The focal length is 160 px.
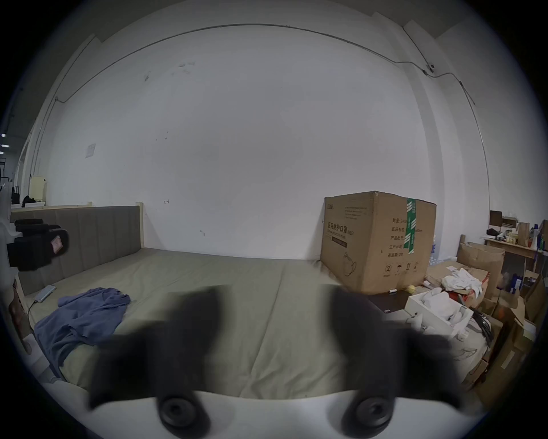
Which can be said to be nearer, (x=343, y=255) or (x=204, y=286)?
(x=204, y=286)

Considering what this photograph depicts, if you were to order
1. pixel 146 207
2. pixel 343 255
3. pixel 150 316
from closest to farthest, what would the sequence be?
pixel 150 316 < pixel 343 255 < pixel 146 207

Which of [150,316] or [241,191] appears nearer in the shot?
[150,316]

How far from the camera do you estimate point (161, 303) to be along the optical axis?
465mm

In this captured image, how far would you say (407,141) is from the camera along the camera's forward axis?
47.94 inches

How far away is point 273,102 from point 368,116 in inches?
35.60

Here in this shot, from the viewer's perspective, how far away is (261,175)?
1.151 metres

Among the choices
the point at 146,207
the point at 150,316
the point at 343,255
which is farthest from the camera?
the point at 146,207

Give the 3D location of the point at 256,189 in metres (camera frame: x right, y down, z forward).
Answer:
(-0.128, -0.220, 1.157)

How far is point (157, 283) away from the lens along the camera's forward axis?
1.943ft

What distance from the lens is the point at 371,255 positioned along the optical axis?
2.045ft

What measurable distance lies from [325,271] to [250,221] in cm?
62.9

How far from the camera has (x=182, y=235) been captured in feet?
3.732

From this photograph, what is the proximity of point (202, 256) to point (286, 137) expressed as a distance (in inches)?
42.70

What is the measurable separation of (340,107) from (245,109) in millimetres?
835

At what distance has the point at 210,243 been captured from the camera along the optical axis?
3.804 ft

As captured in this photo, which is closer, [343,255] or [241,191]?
[343,255]

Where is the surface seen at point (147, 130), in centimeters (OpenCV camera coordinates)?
(-114.8, -81.0, 102.8)

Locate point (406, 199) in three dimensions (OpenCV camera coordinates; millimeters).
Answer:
(646, -100, 612)

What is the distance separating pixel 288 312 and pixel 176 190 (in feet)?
3.767

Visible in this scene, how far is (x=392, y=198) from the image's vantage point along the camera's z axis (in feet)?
1.991

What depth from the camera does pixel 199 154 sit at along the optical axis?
1.098 m

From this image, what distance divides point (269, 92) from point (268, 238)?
1210mm
